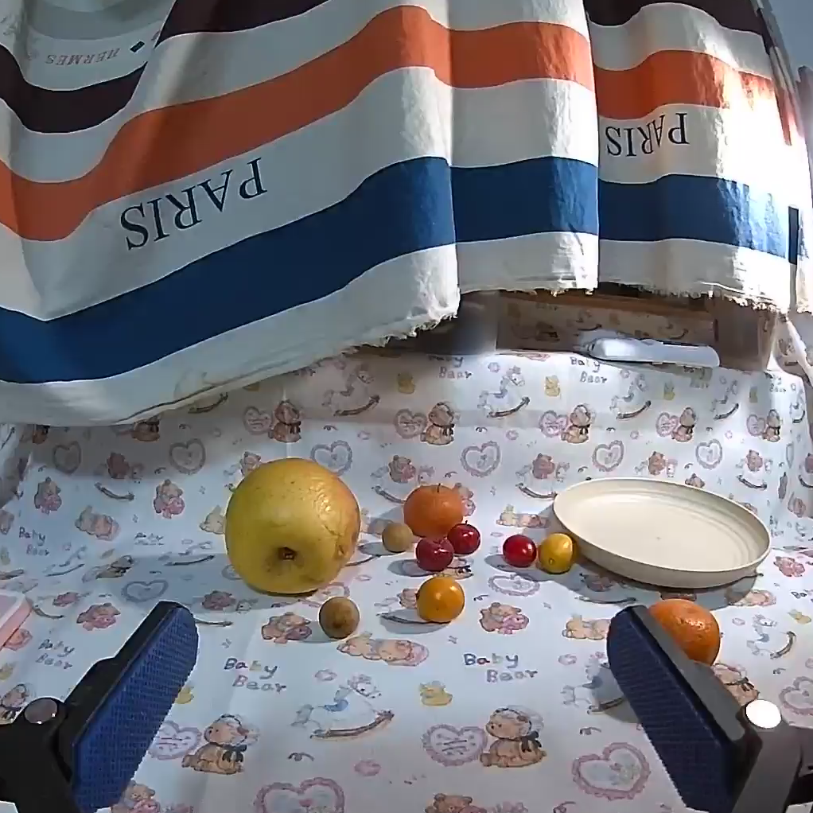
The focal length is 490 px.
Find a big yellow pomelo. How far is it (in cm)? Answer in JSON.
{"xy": [290, 525], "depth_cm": 28.3}
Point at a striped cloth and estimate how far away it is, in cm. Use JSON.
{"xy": [258, 172], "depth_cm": 31.7}
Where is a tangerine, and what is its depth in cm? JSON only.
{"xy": [687, 628], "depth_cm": 20.6}
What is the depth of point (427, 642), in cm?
27.0
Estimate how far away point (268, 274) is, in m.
0.332
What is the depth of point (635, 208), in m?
0.418
